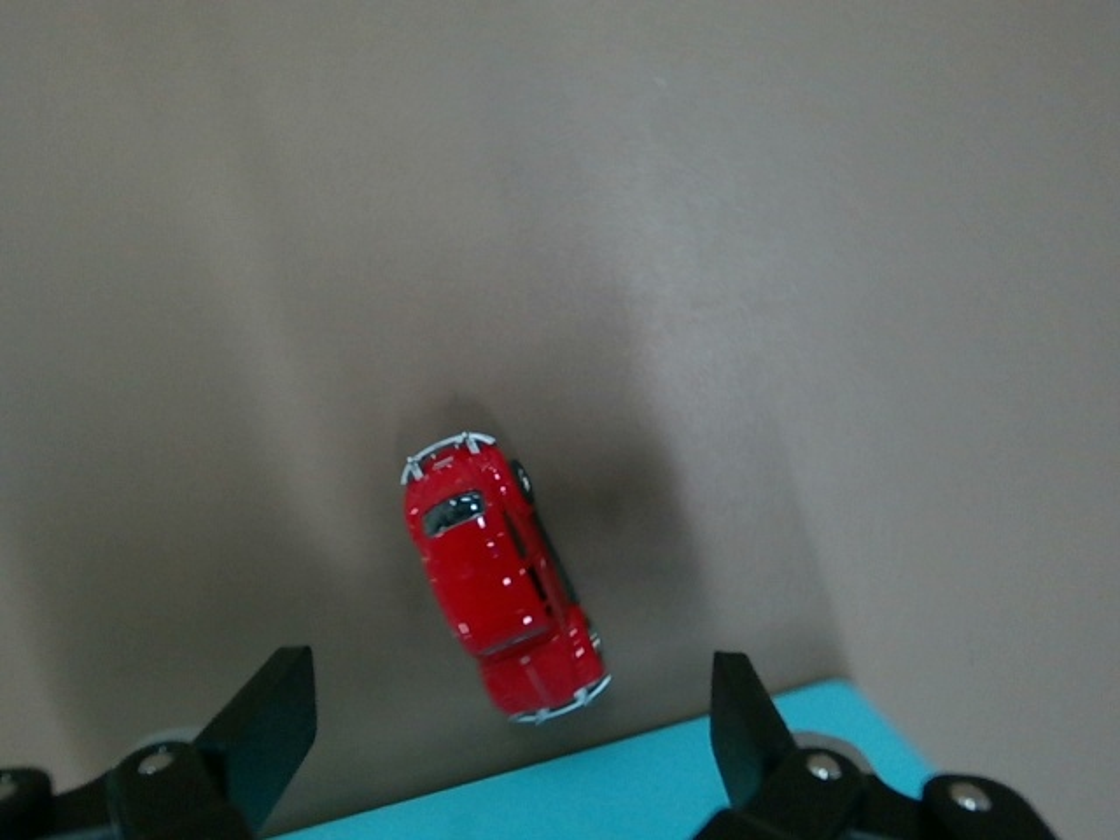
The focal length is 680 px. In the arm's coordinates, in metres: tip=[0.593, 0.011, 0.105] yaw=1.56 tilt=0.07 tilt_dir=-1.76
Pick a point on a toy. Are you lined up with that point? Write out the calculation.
Toy: pixel (508, 599)
Where the gripper would land: (550, 559)
Error right in the image ≈ -0.013 m
Error up in the image ≈ -0.009 m
Image right, in the arm's axes = (cos(yaw), sin(yaw)) = (cos(1.56), sin(1.56)) = (0.011, 1.000)
Image up, in the arm's axes = (-sin(yaw), cos(yaw)) = (-1.000, 0.011)
Move = error right × image right + error up × image up = -0.013 × (0.011, 1.000) + (-0.009) × (-1.000, 0.011) = (0.009, -0.013) m
Goal = tip + move = (0.593, 0.011) + (0.009, -0.013) = (0.602, -0.002) m
Distance to move = √(0.009² + (-0.013)²) = 0.016 m
Lined up (within 0.02 m)? 0.016 < 0.02, so yes
